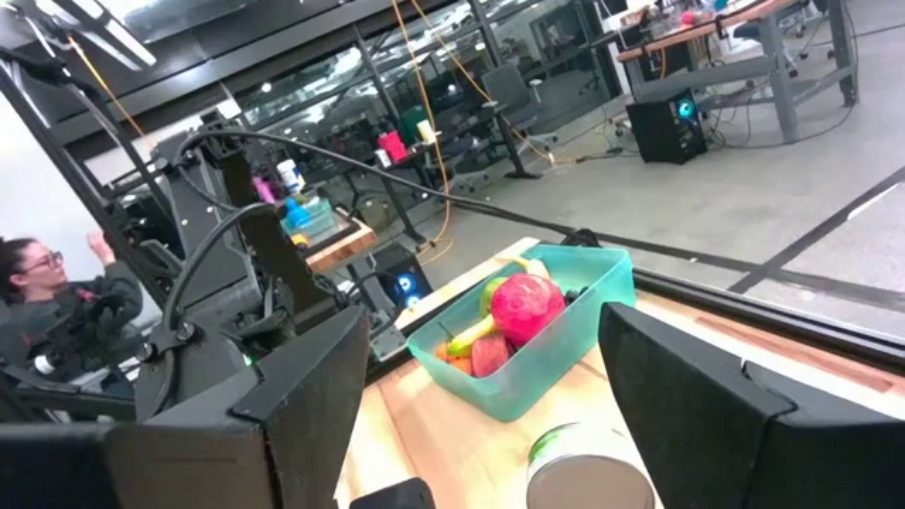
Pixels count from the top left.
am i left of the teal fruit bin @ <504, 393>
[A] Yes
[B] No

A

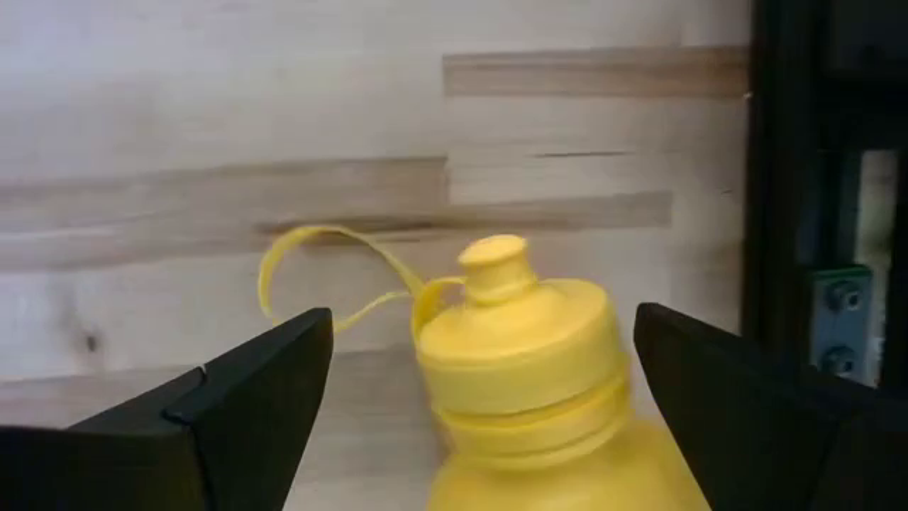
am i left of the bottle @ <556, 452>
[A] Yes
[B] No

A

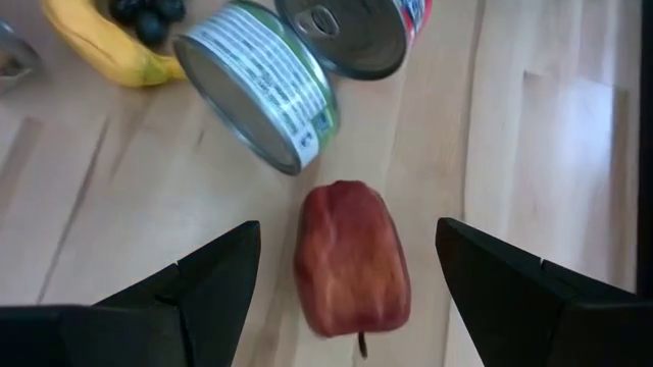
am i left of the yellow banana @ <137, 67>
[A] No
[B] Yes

A

